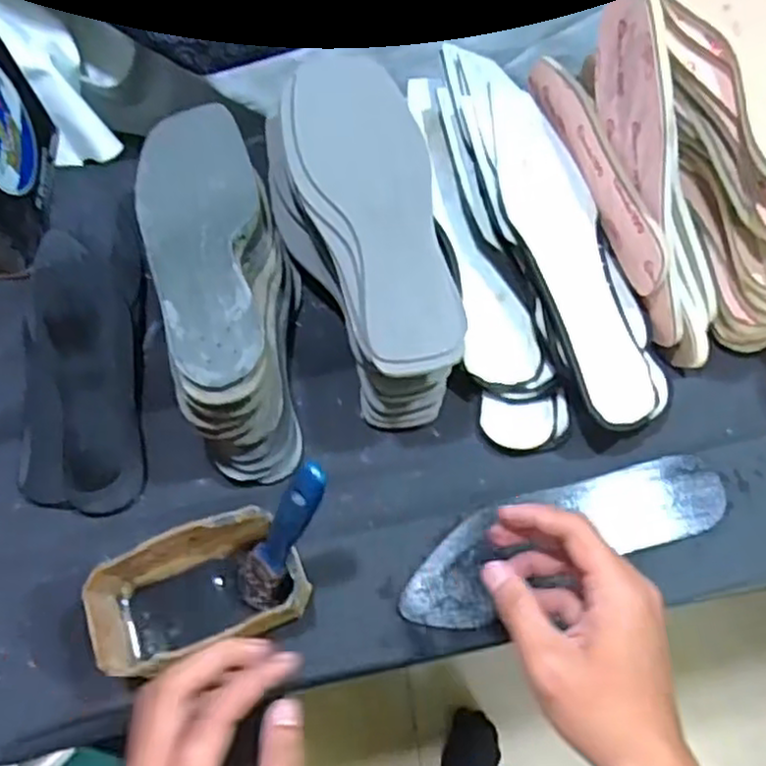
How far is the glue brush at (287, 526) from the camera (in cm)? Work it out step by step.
Opposite edges: (307, 461), (252, 609)
Physical span parallel to the image plane ≈ 9.6 cm
Apparent span = √((307 − 252)² + (609 − 461)²) = 158 px
Focal length ≈ 720 px
Depth = focal length × physical span / apparent span = 720 × 9.6 / 158 = 43.7 cm
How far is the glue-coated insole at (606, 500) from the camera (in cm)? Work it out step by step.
Opposite edges: (398, 610), (718, 473)
Physical span parallel to the image plane ≈ 25.2 cm
Apparent span = √((718 − 398)² + (610 − 473)²) = 348 px
Depth = focal length × physical span / apparent span = 720 × 25.2 / 348 = 52.1 cm
